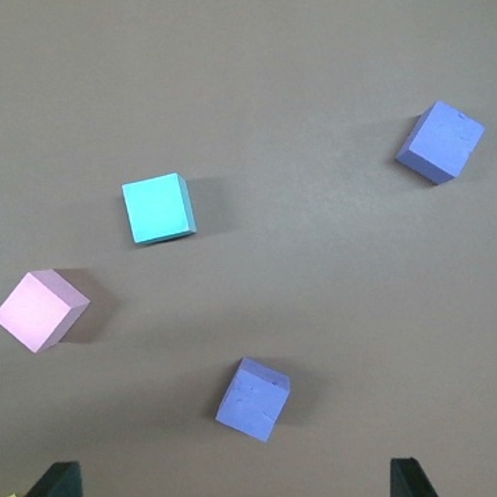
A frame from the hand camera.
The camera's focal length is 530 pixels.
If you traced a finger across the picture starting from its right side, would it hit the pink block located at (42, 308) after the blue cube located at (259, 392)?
yes

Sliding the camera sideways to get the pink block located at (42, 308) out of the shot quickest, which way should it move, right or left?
right

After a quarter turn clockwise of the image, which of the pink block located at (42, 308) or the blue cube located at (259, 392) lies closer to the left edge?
the blue cube

